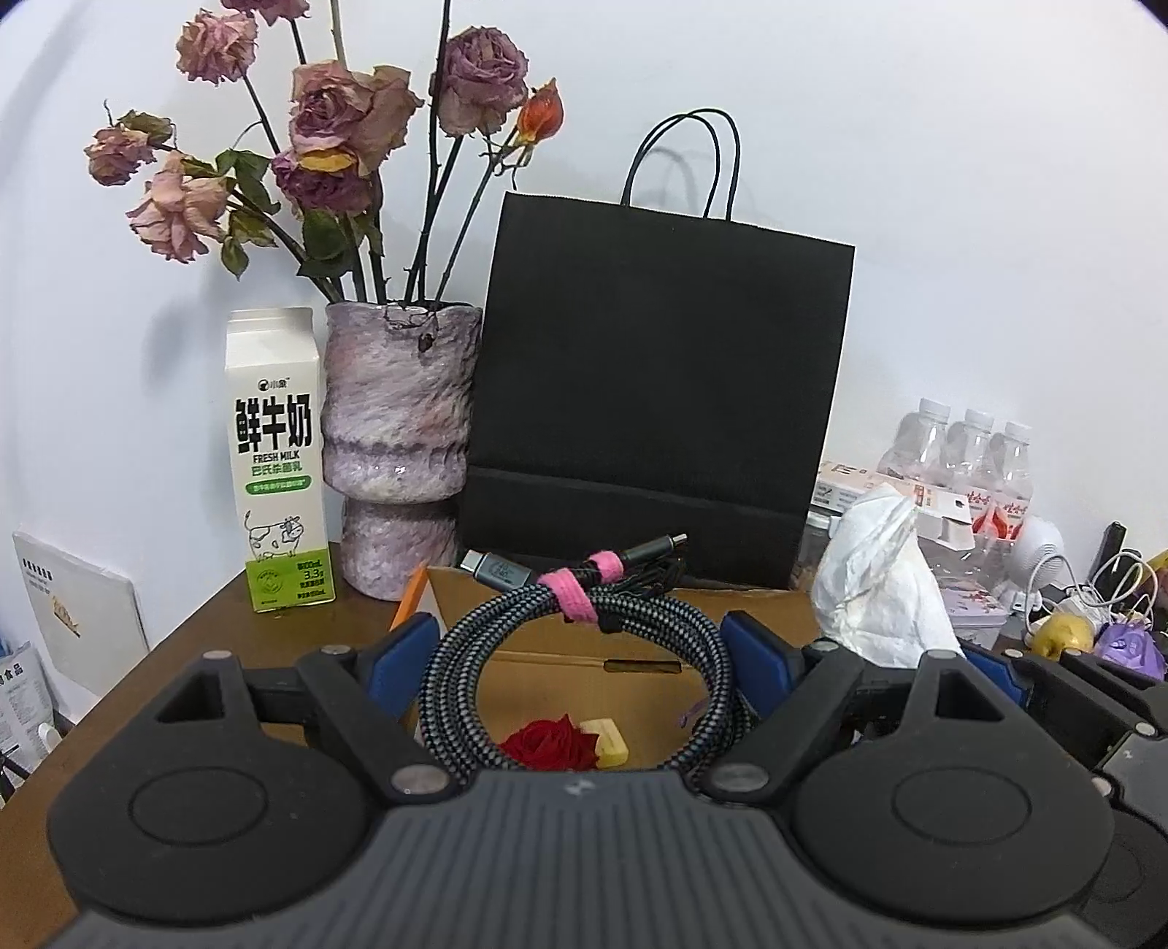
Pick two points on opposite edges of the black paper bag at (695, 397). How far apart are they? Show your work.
Physical size ≈ 24.9 cm
Opposite edges: (476, 367), (828, 416)
Size in pixels = sqrt((828 - 476)^2 + (416 - 367)^2) = 355 px
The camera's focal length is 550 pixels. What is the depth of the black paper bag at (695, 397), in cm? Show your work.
Depth = focal length * physical size / size in pixels = 550 * 24.9 / 355 = 38.6 cm
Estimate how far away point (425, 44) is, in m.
0.38
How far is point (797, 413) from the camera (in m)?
0.36
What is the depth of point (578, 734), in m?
0.28
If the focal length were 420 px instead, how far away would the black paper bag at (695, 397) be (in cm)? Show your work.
Depth = focal length * physical size / size in pixels = 420 * 24.9 / 355 = 29.5 cm
